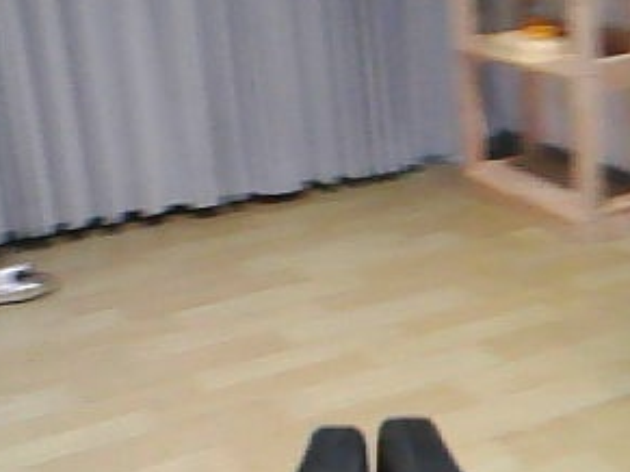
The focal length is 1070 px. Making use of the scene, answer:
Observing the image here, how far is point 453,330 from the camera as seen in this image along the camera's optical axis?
243.1cm

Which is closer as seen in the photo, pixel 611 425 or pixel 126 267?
pixel 611 425

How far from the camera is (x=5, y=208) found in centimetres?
315.8

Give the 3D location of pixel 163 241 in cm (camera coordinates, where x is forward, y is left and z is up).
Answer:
(317.9, 44.3, -1.6)

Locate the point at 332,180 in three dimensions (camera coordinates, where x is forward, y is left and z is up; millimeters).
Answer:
(3518, -59, 182)

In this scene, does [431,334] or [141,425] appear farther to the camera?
[431,334]

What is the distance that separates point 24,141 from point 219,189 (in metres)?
0.603

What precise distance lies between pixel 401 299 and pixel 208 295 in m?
0.500

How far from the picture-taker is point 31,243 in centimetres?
324.7

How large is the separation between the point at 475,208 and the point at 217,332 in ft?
3.467

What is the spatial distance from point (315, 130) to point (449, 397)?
4.896 feet

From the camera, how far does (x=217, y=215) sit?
3370 mm

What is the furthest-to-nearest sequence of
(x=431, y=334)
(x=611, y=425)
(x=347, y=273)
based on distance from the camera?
(x=347, y=273) → (x=431, y=334) → (x=611, y=425)

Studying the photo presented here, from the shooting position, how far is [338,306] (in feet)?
8.553

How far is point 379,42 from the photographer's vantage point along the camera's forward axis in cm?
344.5

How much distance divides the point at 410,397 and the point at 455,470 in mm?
2078

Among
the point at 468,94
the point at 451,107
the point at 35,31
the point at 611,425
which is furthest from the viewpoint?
the point at 451,107

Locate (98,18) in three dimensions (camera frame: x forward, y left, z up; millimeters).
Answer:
(3111, 617, 624)

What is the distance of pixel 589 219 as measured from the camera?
9.370ft

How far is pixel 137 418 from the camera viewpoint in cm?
215.5

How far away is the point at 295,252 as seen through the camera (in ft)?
9.863

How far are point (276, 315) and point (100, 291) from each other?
522 mm

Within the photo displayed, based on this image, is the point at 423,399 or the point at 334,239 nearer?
the point at 423,399
